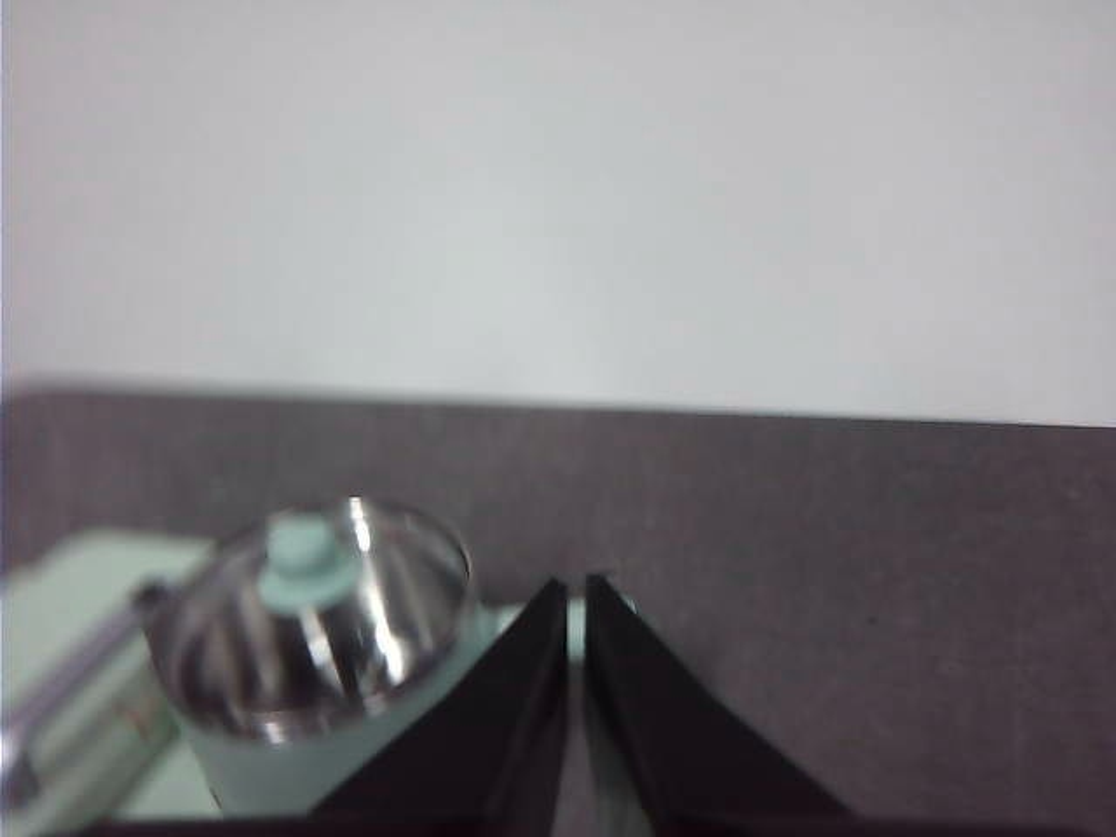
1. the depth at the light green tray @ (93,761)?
389 mm
